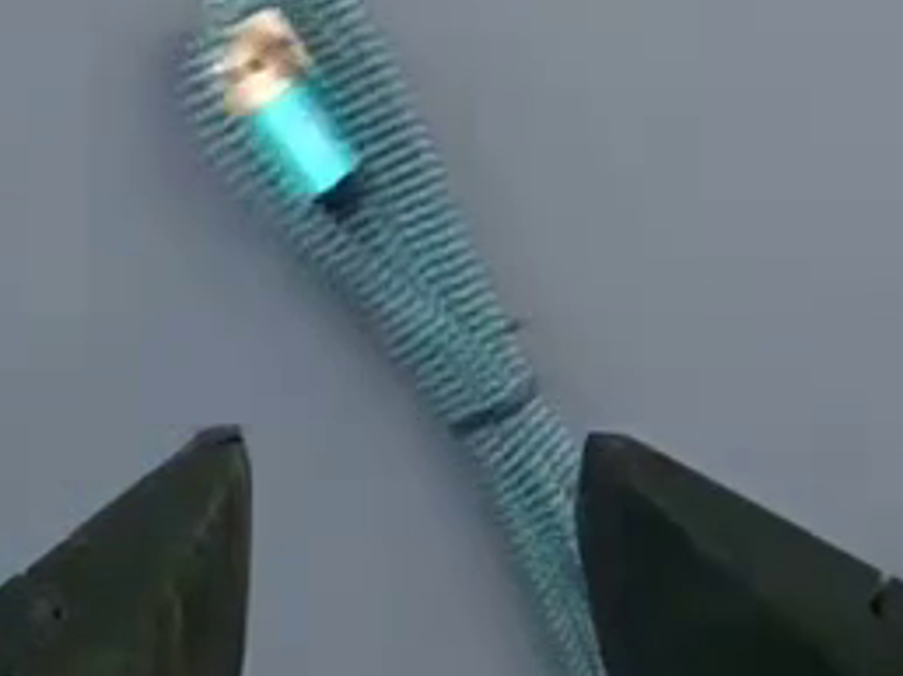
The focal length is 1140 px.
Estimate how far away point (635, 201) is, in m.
0.213
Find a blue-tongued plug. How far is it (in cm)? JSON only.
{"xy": [274, 99], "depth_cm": 18.0}
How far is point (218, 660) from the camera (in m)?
0.086
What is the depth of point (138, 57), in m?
0.172
